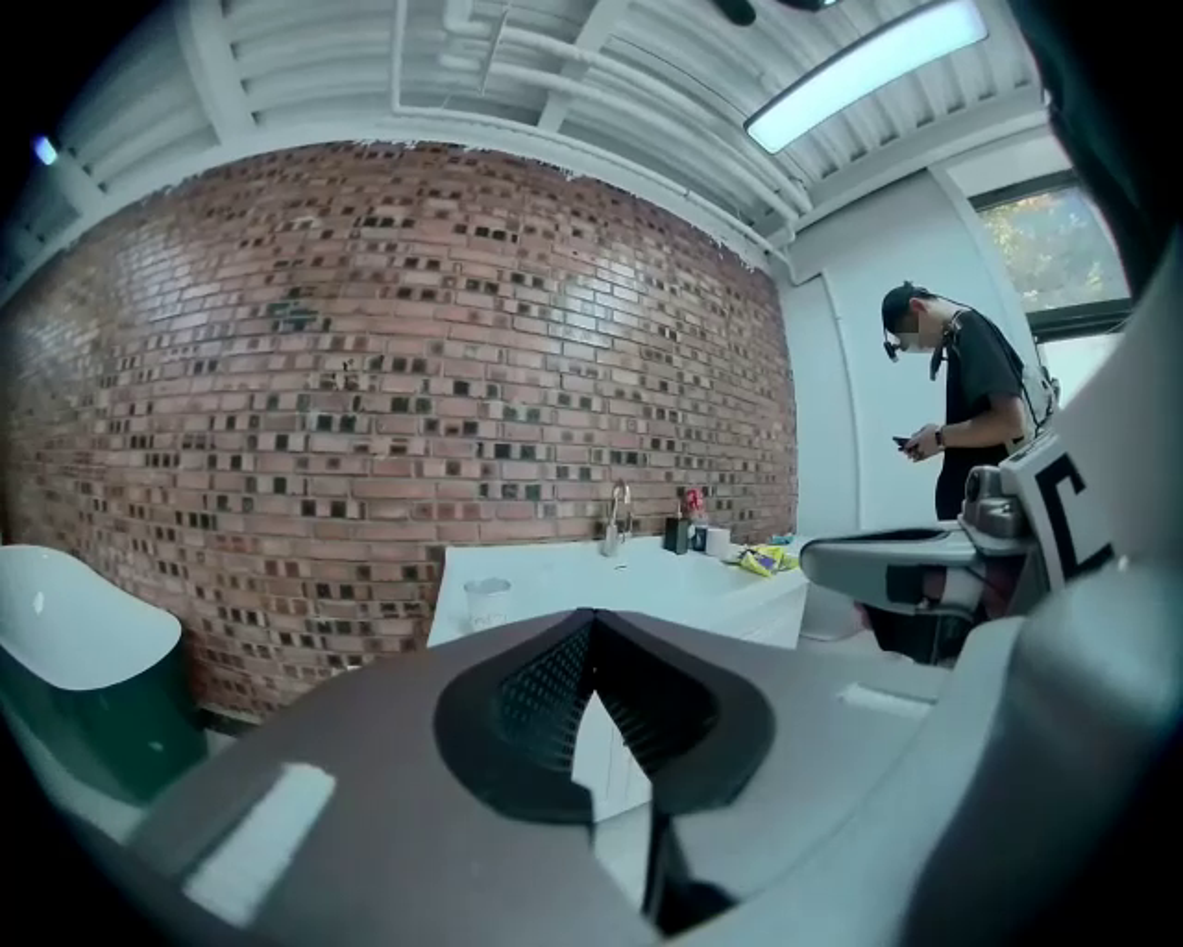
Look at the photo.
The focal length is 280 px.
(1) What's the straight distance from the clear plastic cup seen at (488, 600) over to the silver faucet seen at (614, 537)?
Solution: It comes to 54.5 centimeters.
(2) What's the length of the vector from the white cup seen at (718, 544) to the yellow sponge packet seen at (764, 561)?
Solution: That's roughly 20.8 centimeters.
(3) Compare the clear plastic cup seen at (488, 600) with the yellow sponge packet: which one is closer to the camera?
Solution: That's the clear plastic cup.
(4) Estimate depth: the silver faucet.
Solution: About 88.7 centimeters.
